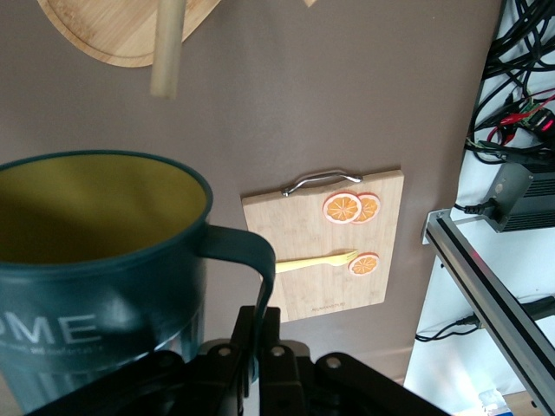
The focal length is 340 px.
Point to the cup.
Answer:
(95, 277)

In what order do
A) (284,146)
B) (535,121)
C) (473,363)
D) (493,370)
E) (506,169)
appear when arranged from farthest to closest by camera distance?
(493,370)
(473,363)
(506,169)
(535,121)
(284,146)

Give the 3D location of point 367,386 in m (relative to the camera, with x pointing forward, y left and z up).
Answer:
(0.097, -0.025, -0.051)

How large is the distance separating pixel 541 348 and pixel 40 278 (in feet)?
1.654

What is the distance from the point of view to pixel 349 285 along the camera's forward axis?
643 mm

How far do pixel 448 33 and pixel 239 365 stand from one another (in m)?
0.423

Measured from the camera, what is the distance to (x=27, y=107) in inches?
14.29

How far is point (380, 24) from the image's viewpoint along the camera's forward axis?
0.363m

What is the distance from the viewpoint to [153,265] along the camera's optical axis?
98 mm

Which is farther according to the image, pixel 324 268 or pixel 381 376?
pixel 324 268

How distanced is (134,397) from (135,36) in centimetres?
33.7

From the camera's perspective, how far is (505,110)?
0.457 m

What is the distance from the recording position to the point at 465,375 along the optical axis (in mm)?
1121

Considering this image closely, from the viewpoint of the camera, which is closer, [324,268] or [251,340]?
[251,340]

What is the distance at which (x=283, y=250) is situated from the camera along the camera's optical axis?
21.59 inches

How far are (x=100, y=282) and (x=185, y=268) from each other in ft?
0.090

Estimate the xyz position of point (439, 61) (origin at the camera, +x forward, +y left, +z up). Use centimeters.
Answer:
(40.0, -19.1, 18.0)

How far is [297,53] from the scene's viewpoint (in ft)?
1.213
